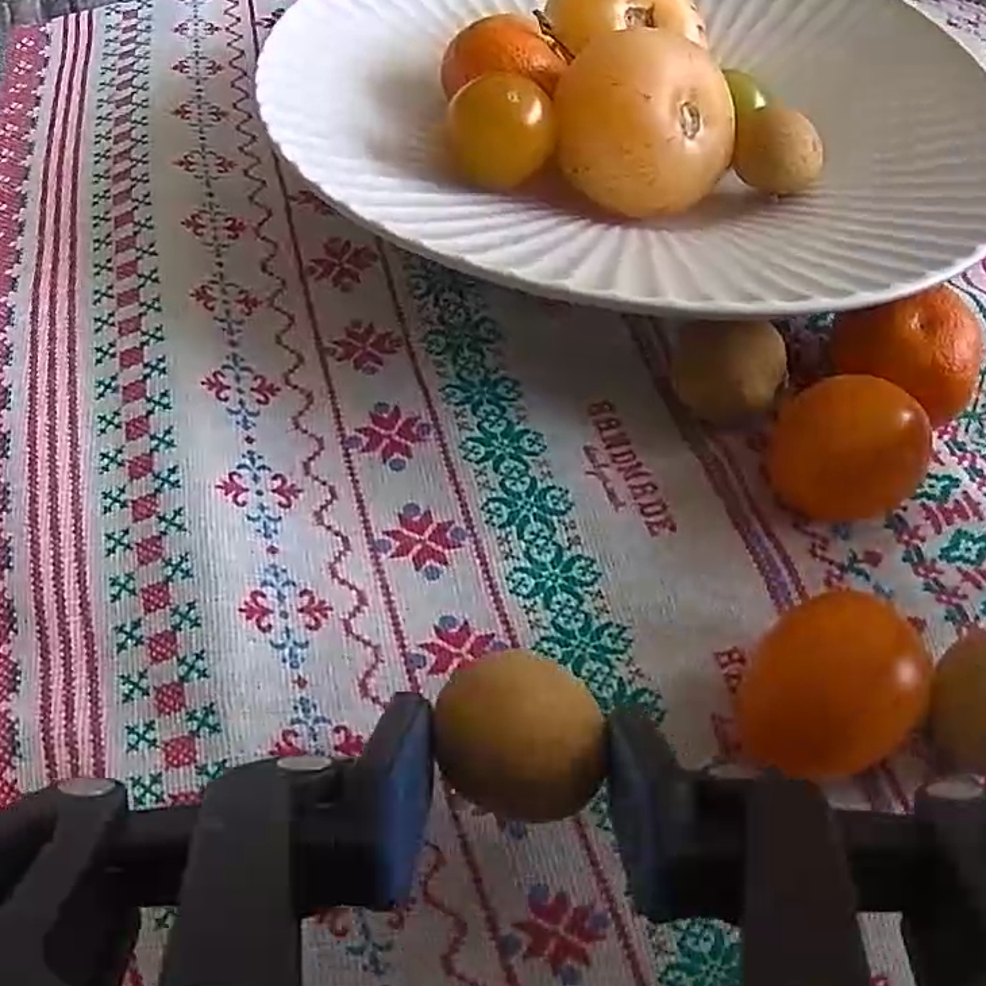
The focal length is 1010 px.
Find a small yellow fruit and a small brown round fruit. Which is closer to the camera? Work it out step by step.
Small yellow fruit: at (731, 369), depth ≈ 22.1 cm
Small brown round fruit: at (520, 735), depth ≈ 14.0 cm
Comparison: 14.0 < 22.1
Closer: small brown round fruit
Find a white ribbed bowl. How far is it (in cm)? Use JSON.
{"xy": [919, 192], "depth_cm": 24.5}
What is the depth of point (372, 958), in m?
0.15
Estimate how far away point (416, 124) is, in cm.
26.4
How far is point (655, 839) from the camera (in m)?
0.10
